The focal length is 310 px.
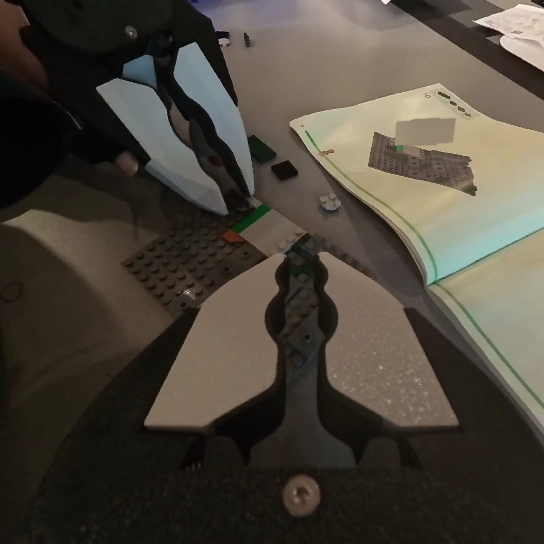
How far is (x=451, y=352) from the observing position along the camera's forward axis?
75 mm

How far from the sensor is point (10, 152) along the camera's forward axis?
0.836 feet

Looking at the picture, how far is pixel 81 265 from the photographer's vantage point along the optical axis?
212 mm

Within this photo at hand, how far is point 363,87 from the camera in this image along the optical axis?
1.036 feet

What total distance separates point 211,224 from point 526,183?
223 millimetres

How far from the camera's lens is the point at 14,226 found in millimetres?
233

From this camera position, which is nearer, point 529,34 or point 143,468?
point 143,468

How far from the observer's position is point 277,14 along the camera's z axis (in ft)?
1.366

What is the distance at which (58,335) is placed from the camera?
7.34 inches

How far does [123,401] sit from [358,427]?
5.2 cm

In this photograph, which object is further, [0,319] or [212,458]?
[0,319]

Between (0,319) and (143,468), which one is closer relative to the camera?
(143,468)

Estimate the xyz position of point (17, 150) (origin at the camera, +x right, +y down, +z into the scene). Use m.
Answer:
(-0.188, -0.091, 0.256)

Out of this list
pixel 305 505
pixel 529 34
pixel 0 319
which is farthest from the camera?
pixel 529 34

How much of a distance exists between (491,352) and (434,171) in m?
0.137

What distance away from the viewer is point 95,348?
0.181m

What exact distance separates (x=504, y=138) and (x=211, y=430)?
0.313 m

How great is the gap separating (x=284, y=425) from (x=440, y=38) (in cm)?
47.1

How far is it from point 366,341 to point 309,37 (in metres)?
0.424

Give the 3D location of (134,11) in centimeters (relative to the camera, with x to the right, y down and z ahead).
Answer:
(-7.1, -13.7, 17.5)

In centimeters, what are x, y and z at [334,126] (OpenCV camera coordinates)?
(5.9, -13.2, 28.0)

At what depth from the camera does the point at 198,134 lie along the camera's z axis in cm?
24.1

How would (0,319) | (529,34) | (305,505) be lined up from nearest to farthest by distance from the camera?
(305,505), (0,319), (529,34)
